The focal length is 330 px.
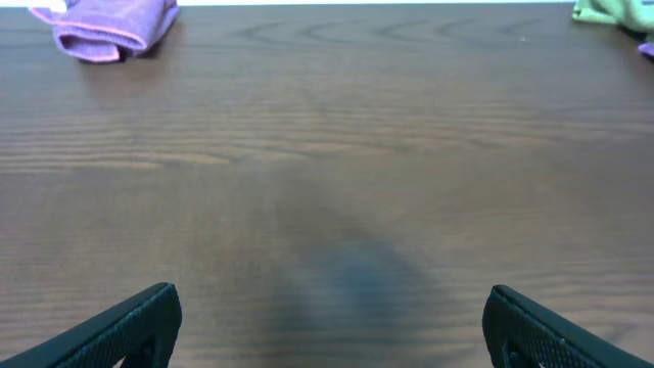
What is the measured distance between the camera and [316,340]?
215 millimetres

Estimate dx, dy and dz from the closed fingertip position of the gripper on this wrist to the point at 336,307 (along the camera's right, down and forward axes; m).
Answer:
(0.006, 0.051, 0.134)

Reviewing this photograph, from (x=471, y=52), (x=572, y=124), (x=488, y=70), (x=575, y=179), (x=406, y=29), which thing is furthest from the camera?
(x=406, y=29)

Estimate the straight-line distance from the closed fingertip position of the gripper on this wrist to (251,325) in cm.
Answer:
14.7

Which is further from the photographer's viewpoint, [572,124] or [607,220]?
[572,124]

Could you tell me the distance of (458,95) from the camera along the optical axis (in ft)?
1.299

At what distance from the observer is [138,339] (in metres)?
0.076

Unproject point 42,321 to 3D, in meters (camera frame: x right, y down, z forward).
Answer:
(-0.188, 0.089, 0.215)

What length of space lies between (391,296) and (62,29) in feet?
1.476

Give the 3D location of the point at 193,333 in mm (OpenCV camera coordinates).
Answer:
(-88, 97, 214)

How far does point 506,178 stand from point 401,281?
0.510 ft

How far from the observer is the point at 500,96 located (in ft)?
1.306

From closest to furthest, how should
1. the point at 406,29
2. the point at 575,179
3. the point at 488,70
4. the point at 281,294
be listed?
the point at 281,294 → the point at 575,179 → the point at 488,70 → the point at 406,29

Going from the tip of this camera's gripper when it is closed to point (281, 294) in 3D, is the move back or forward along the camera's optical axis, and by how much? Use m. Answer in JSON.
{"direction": "forward", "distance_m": 0.138}

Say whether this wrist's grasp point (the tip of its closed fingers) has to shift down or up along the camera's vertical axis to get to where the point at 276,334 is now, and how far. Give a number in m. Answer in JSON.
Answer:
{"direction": "down", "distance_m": 0.064}

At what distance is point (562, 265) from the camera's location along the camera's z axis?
0.257m

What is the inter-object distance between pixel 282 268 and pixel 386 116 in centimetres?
20.6

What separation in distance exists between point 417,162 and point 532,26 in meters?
0.396

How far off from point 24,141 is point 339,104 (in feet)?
1.035

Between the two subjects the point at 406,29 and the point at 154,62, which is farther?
the point at 406,29

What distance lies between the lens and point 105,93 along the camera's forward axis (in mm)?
370

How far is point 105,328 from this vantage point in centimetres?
6.6

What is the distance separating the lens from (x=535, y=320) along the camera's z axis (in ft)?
0.239

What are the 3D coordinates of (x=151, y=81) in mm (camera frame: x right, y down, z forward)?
(-210, -122, 389)

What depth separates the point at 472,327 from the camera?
224mm

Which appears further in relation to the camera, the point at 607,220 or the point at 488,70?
the point at 488,70

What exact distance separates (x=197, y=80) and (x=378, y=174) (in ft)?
0.811
